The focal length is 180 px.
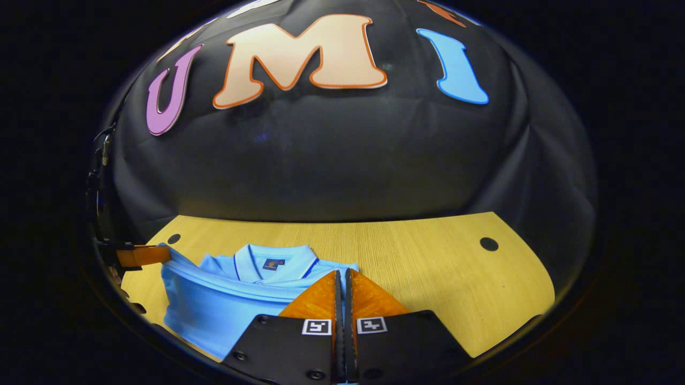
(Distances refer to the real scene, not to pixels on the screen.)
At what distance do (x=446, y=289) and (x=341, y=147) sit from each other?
13.75 inches

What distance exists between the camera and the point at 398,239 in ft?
1.094

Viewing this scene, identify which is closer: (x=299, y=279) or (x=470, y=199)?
(x=299, y=279)

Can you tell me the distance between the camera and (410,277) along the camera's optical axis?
0.240m

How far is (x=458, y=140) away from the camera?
1.055ft

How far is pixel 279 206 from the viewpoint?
376mm

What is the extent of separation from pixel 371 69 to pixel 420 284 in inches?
17.95

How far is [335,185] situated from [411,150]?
7.20 inches

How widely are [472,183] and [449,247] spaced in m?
0.238

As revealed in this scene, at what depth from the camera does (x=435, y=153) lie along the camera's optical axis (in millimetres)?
334

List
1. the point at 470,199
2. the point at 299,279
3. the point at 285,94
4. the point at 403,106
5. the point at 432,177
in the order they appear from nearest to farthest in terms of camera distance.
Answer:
1. the point at 299,279
2. the point at 285,94
3. the point at 403,106
4. the point at 432,177
5. the point at 470,199

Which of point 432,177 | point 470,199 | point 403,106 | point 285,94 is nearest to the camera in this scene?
point 285,94

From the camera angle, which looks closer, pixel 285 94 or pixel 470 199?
pixel 285 94

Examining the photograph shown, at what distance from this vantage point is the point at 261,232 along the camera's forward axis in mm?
364

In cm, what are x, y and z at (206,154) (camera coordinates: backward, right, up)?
(-29.6, -32.0, 11.5)

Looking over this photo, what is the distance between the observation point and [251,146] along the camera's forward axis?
305mm

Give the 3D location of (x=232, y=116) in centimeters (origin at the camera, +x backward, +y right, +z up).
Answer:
(-26.6, -23.1, 19.1)

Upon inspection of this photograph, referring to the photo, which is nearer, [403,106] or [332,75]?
[332,75]

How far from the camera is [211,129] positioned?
27.0 cm

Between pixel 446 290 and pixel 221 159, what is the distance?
0.531 m

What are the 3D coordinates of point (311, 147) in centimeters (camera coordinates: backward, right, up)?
(-31.7, -6.1, 10.9)

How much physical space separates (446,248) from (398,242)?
0.106 m

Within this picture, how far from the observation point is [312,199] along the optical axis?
0.370 metres
